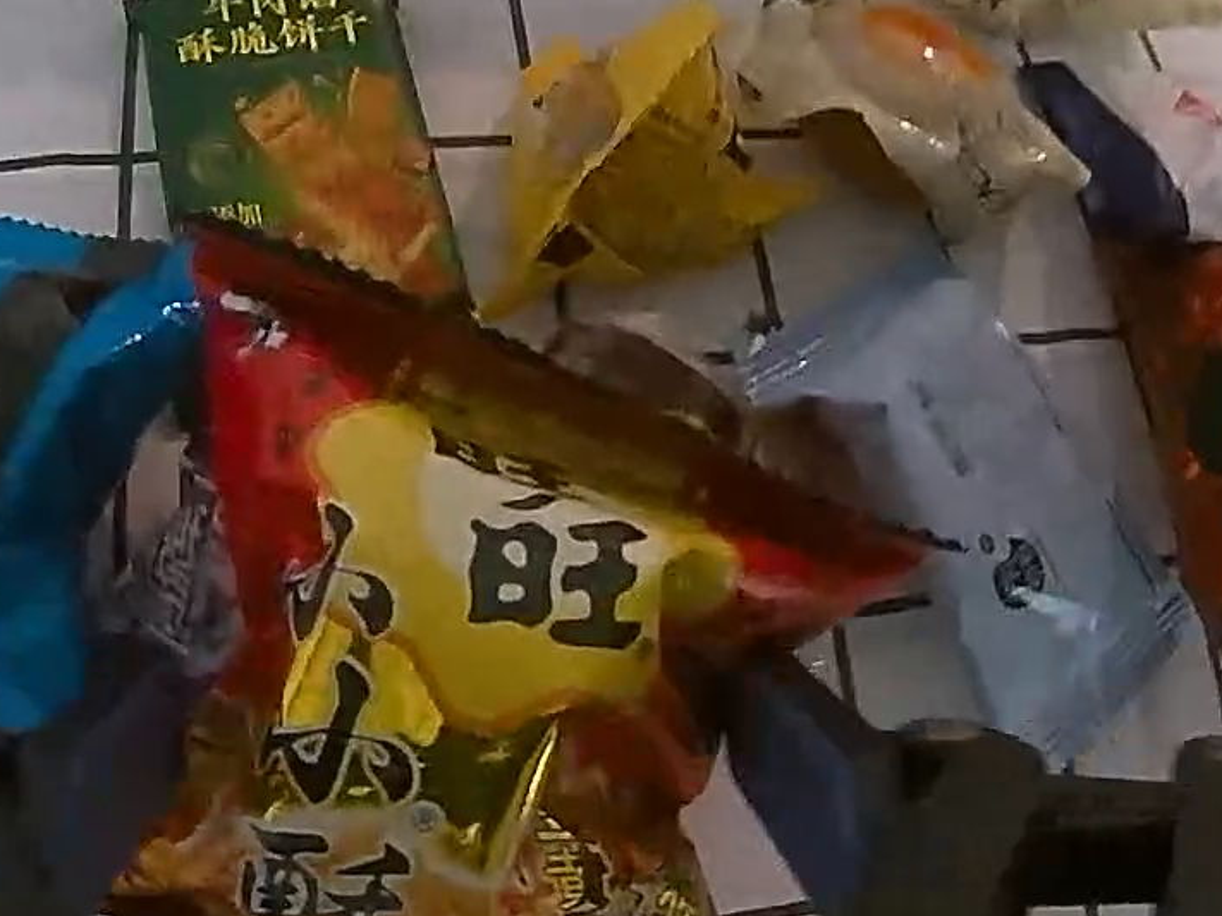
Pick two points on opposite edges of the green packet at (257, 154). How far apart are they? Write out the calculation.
Physical size ≈ 4.6 cm
Endpoints: (162, 173), (423, 123)
Size in pixels = sqrt((423 - 162)^2 + (173 - 123)^2) = 266 px
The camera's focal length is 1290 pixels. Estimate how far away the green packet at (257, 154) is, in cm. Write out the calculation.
Depth = focal length * physical size / size in pixels = 1290 * 4.6 / 266 = 22.3 cm
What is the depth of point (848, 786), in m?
0.098
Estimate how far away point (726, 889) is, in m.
0.182
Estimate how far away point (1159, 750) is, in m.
0.195
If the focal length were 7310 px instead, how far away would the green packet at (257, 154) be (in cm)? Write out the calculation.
Depth = focal length * physical size / size in pixels = 7310 * 4.6 / 266 = 126.4 cm
